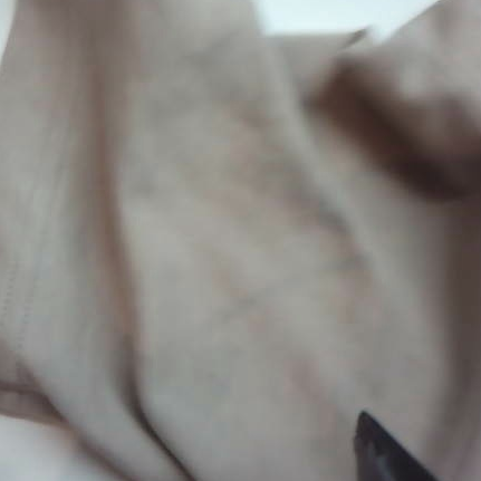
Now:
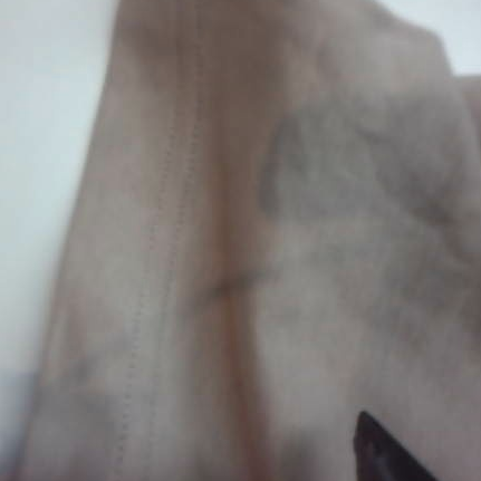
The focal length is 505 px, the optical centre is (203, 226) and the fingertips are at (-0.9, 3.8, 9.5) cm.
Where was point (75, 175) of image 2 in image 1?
out of view
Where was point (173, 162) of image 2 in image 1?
[63, 86]
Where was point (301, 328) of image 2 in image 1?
[156, 199]
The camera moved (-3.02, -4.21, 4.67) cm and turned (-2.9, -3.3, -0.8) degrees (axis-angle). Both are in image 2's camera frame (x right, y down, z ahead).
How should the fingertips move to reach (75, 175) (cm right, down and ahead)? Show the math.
In image 1: out of view, so can't triangulate
Estimated depth ≈ 12.7 cm
Right of the camera = (x - centre x) × depth / focal length = (75 - 203) × 12.7 / 505 = -3.2 cm
Down from the camera = (y - centre y) × depth / focal length = (175 - 226) × 12.7 / 505 = -1.3 cm
Offset = (right, down, depth) - fingertips = (-3.2, -1.3, 12.7) - (-0.9, 3.8, 9.5) = (-2.3, -5.1, 3.2) cm
Would closing now pinch that exact spot? no
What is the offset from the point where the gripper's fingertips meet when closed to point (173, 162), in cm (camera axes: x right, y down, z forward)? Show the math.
In image 1: (63, 86)
Lens distortion: small
With the camera's turn undone = (63, 86) rotated by (2.9, 3.3, 0.8) degrees = (94, 59)
Disparity in y = 59 - 162 = -103 px
Pixels from centre = 59 - 226 = -167 px
Depth = (focal length × move down - pixels from centre × move ahead) / disparity = (505 × (-4.21) - (-167) × 4.67) / (-103) = (-2126.05 - (-779.89)) / (-103) = -1346.16 / (-103) = 13.1 cm
Right of the camera = (x - centre x) × depth / focal length = (173 - 203) × 13.1 / 505 = -0.8 cm
Down from the camera = (y - centre y) × depth / focal length = (162 - 226) × 13.1 / 505 = -1.7 cm
Offset = (right, down, depth) - fingertips = (-0.8, -1.7, 13.1) - (-0.9, 3.8, 9.5) = (0.1, -5.5, 3.6) cm
Would closing now pinch that exact spot? no
